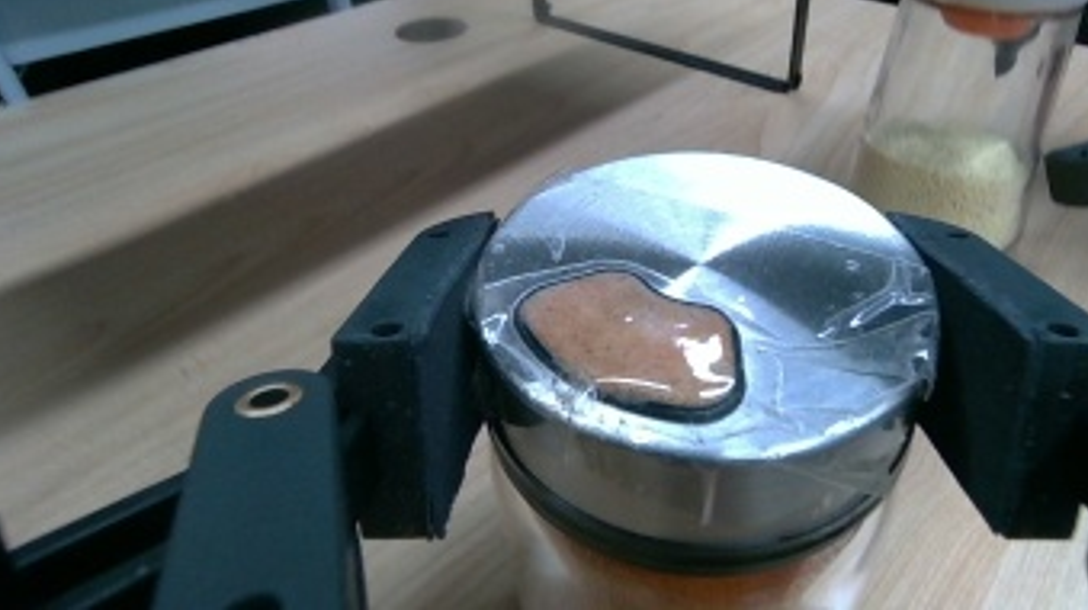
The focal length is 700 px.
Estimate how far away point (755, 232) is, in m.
0.092
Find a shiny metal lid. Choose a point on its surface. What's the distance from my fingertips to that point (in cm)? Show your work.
Where the fingertips would meet: pixel (682, 266), depth ≈ 11.2 cm
Shiny metal lid: pixel (707, 322), depth ≈ 7.9 cm
Forward = object depth − fingertip depth = 7.9 − 11.2 = -3.3 cm
Right of the fingertips ≈ 0.0 cm
Down from the fingertips ≈ 0.4 cm
Distance = √(forward² + right² + down²) = √((-3.3)² + 0.0² + 0.4²) = 3.3 cm
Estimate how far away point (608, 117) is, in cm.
36.1
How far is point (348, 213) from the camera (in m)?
0.278
